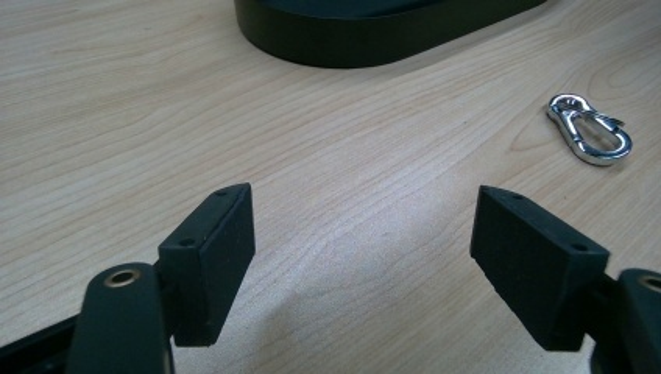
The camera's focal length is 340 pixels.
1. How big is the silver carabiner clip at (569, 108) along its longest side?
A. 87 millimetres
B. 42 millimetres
B. 42 millimetres
